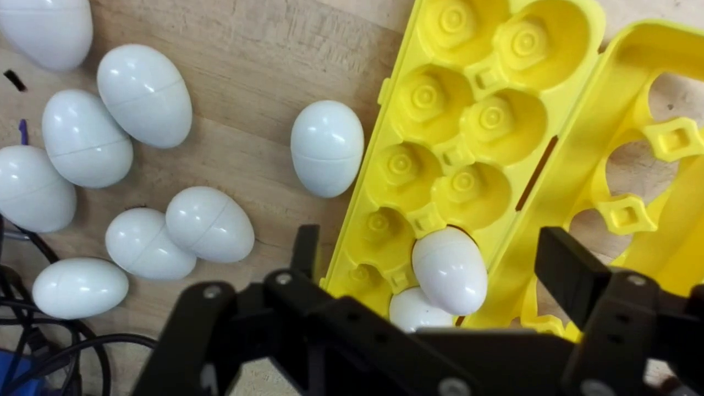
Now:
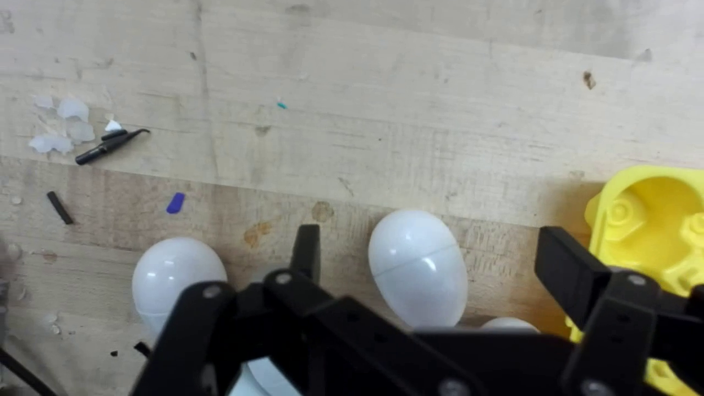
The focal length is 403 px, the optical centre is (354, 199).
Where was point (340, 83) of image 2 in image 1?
out of view
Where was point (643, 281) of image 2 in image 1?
on the gripper
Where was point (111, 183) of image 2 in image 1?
out of view
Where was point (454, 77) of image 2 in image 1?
out of view
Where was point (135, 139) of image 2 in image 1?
out of view
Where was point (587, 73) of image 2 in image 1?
out of view
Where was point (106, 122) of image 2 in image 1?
out of view
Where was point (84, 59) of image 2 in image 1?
out of view
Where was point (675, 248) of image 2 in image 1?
[484, 53]
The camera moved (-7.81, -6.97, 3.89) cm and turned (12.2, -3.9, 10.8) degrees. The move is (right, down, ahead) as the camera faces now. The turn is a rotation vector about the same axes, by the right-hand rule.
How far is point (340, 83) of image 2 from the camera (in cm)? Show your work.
Match in image 1: out of view, so can't triangulate
Depth ~ 21.0 cm
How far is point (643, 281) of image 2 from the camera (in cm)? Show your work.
Match in image 1: it moves with the camera, so can't triangulate
Depth ~ 11.5 cm
